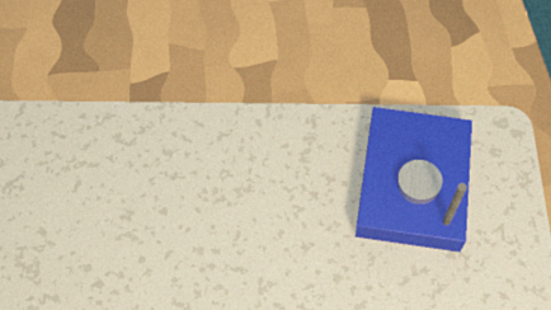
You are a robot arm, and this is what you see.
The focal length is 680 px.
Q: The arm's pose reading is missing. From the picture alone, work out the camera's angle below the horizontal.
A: Around 61 degrees
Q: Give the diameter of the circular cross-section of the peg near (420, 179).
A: Around 27 mm
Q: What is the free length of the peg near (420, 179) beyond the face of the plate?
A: Around 7 mm
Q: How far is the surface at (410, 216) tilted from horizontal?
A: Around 0 degrees
